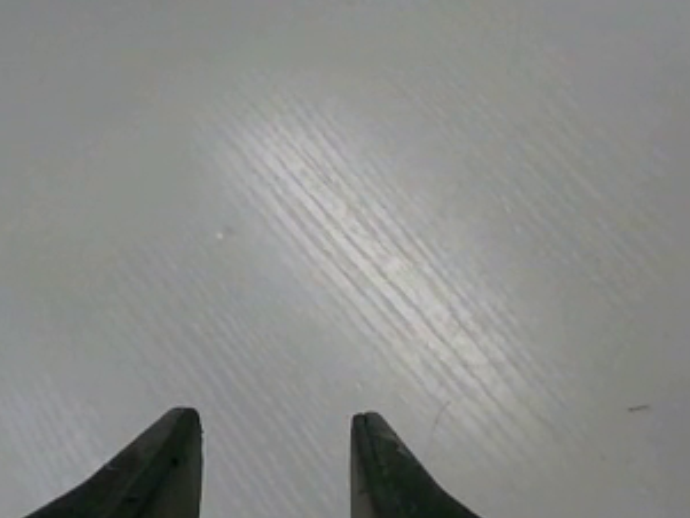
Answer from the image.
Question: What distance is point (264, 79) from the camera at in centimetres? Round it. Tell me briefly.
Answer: About 34 cm from the camera.

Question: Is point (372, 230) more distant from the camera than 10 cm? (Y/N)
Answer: Y.

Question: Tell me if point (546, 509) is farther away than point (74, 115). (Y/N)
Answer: N.

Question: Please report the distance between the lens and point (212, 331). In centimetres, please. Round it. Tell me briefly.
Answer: Close to 32 cm.

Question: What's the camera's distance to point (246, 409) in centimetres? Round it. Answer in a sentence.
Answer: It's 31 cm away.

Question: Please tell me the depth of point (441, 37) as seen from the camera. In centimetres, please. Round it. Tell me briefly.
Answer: Roughly 33 cm from the viewpoint.

